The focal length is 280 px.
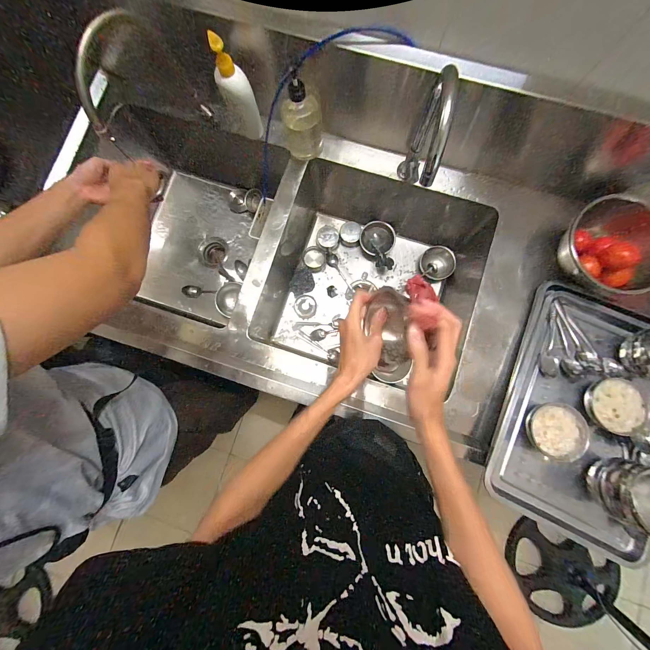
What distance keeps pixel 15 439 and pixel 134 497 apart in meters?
0.24

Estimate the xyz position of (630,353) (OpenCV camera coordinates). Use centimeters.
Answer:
(63.0, 5.8, 57.9)

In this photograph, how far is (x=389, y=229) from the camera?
95.0cm

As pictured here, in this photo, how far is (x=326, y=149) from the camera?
747 millimetres

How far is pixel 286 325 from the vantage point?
0.96m

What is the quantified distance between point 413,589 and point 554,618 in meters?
1.90

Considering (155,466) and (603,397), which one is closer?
(155,466)

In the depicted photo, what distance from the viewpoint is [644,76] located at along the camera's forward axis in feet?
1.96

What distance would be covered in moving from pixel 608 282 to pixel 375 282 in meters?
0.58

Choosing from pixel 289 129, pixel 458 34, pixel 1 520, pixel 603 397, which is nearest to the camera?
pixel 1 520

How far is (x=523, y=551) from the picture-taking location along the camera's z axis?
4.487ft

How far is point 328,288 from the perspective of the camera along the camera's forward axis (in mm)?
974

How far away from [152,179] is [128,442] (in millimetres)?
516

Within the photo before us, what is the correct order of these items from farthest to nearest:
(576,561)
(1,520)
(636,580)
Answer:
(636,580) > (576,561) > (1,520)

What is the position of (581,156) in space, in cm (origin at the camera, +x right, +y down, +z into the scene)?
(64.4, -42.2, 70.3)

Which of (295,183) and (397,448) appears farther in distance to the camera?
(295,183)

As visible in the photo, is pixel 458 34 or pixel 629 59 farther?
pixel 458 34

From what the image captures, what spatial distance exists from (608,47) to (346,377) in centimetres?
95.1

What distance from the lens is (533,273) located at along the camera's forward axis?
73.0 cm

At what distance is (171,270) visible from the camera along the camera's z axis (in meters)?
1.01

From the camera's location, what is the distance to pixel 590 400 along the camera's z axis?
0.58 metres

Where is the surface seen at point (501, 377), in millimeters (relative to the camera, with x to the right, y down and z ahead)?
(425, 127, 674)

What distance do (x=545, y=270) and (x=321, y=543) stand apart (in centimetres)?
80.4
